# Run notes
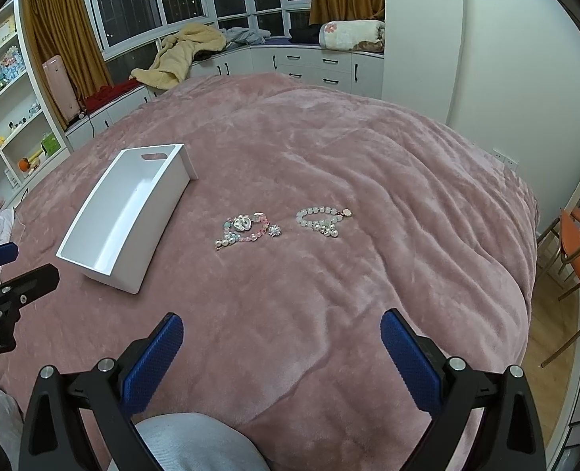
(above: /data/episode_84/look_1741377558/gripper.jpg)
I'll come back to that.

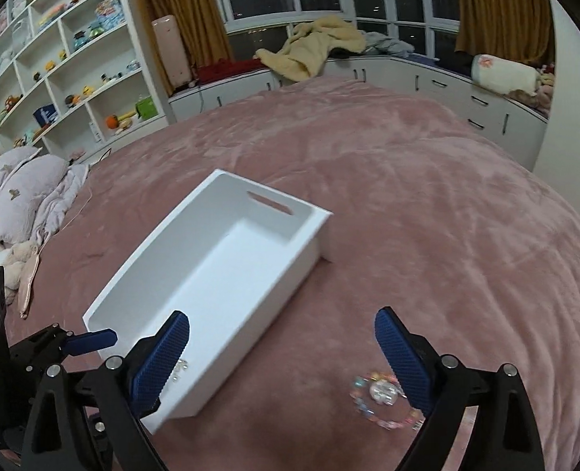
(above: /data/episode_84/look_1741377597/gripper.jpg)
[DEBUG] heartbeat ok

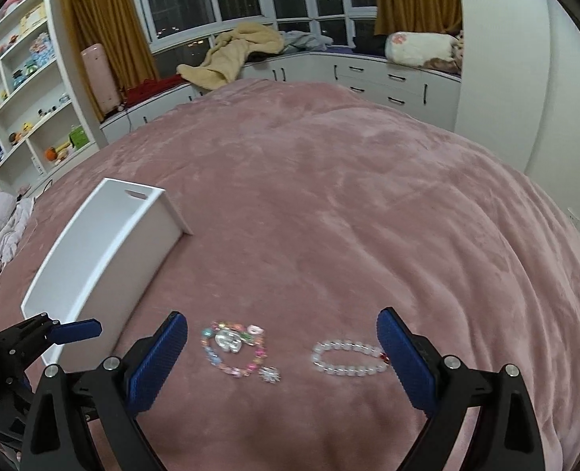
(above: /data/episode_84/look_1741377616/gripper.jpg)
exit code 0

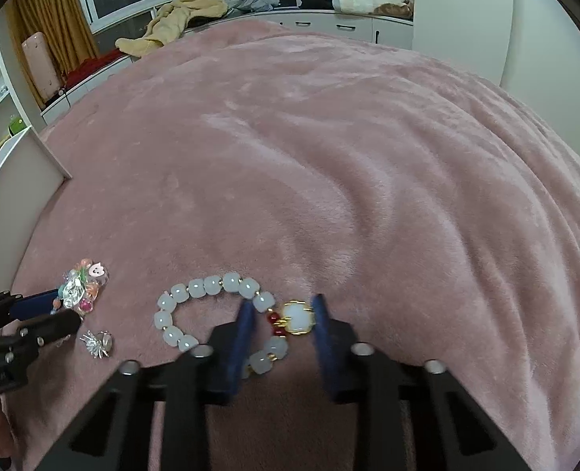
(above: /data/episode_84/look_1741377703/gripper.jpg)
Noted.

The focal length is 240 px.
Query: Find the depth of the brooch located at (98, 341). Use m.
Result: About 0.101 metres
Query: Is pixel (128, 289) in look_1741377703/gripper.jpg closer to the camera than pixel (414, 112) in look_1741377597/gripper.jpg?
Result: Yep
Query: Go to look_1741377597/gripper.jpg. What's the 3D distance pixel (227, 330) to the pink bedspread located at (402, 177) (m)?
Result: About 0.391 metres
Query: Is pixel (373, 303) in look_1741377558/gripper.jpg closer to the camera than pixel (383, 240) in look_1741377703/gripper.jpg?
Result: Nope
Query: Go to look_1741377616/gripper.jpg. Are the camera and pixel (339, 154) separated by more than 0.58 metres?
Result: Nope
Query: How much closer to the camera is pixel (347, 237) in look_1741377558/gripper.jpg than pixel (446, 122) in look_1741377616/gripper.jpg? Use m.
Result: 0.725 metres
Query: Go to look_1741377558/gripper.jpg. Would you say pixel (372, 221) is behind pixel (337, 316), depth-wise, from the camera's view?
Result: Yep
